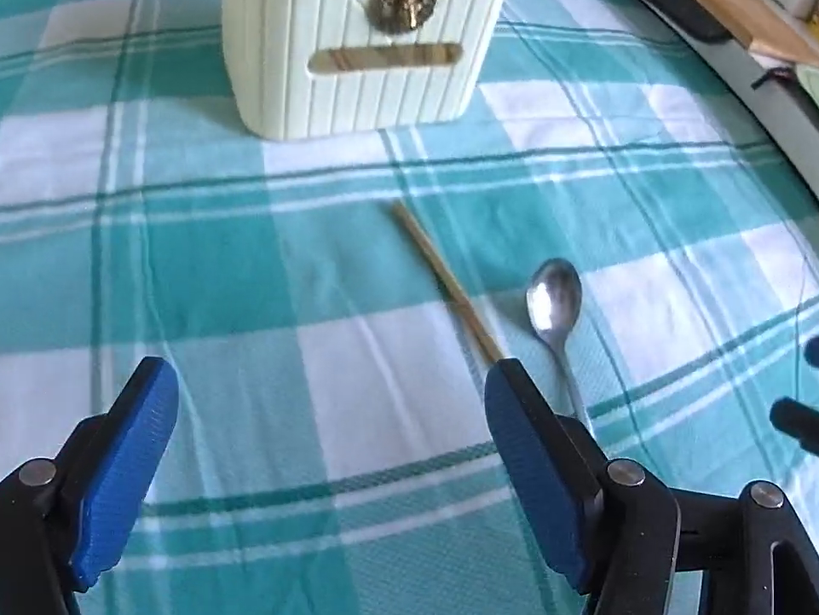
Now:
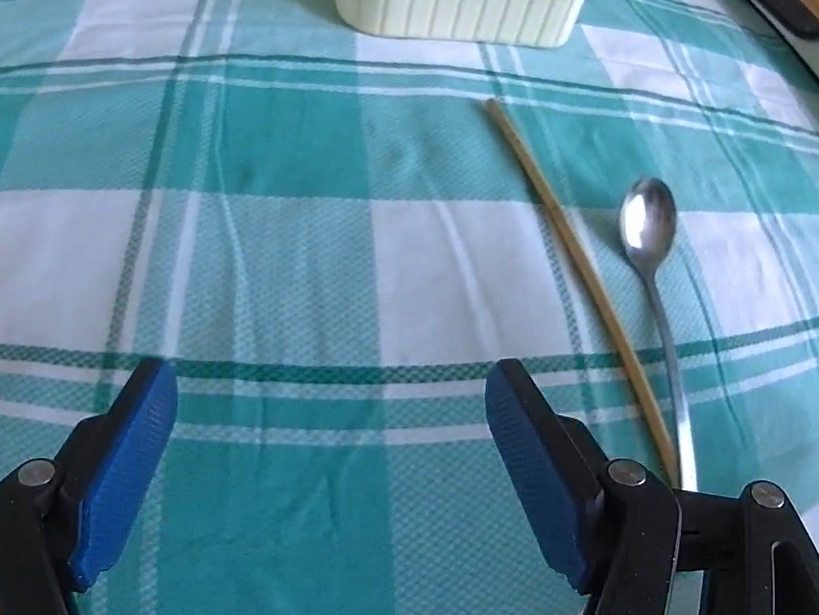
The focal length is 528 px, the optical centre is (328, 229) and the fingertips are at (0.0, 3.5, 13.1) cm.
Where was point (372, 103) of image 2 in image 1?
[286, 222]
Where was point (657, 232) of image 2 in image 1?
[564, 313]
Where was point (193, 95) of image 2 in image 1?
[118, 240]
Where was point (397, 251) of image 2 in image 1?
[327, 374]
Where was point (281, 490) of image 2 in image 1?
[265, 595]
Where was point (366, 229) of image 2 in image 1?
[296, 357]
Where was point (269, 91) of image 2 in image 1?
[189, 224]
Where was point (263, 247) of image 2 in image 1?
[209, 389]
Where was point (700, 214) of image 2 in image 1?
[607, 270]
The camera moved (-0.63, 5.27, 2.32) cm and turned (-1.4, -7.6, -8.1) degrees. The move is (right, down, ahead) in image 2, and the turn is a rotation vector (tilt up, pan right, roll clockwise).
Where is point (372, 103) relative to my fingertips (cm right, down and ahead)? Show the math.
In image 1: (286, 222)
Lens distortion: small
Without the rotation = (286, 222) rotated by (1.4, 7.6, 8.1) degrees = (358, 208)
Disparity in y = 208 - 103 = 105 px
Pixels from centre = 208 - 229 = -21 px
Depth = (focal length · move down - pixels from centre · move ahead) / disparity = (528 · 5.27 - (-21) · 2.32) / 105 = (2782.56 - (-48.72)) / 105 = 2831.28 / 105 = 27.0 cm
Right of the camera ≈ 2.3 cm
Down from the camera ≈ -6.6 cm
Offset = (right, down, depth) - fingertips = (2.3, -6.6, 27.0) - (0.0, 3.5, 13.1) = (2.3, -10.1, 13.9) cm
Is that point where the fingertips would close? no
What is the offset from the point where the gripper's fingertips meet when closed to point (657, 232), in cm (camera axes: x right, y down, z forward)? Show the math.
In image 1: (564, 313)
Lens distortion: too large to triangulate
Estimated depth ≈ 21.5 cm
Right of the camera ≈ 15.6 cm
Down from the camera ≈ 0.1 cm
Offset = (right, down, depth) - fingertips = (15.6, 0.1, 21.5) - (0.0, 3.5, 13.1) = (15.6, -3.4, 8.4) cm
Is that point where the fingertips would close? no
